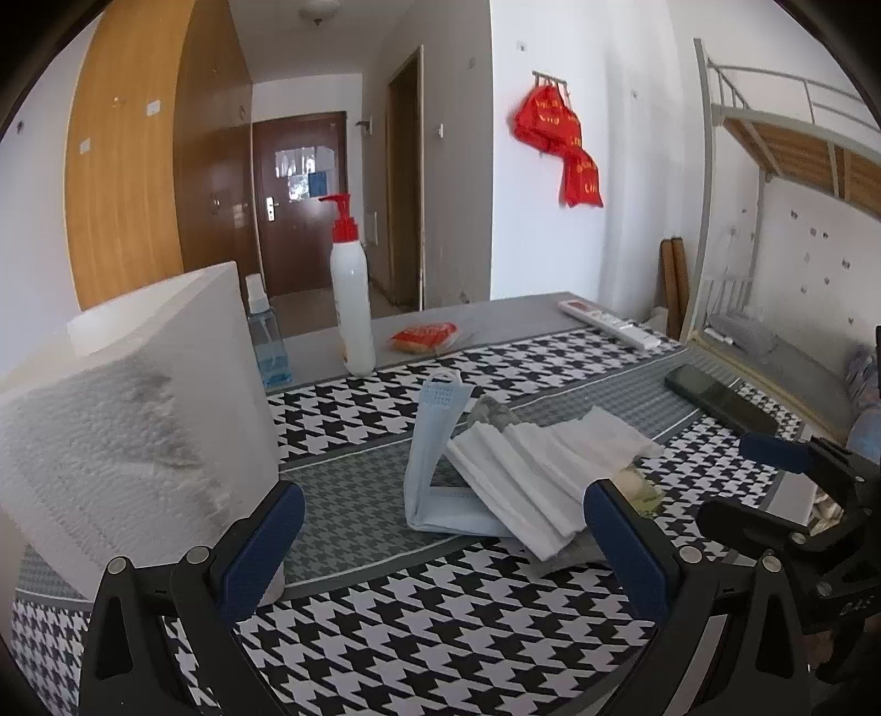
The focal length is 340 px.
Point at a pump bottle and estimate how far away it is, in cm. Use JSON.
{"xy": [351, 298], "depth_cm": 33.1}
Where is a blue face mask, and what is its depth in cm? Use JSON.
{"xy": [433, 435], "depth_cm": 19.6}
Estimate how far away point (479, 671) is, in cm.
12.4
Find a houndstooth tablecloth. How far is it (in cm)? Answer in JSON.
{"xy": [441, 623], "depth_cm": 15.0}
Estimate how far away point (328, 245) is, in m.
3.405
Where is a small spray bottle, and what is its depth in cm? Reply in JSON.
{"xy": [267, 342], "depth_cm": 34.2}
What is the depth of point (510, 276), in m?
1.474
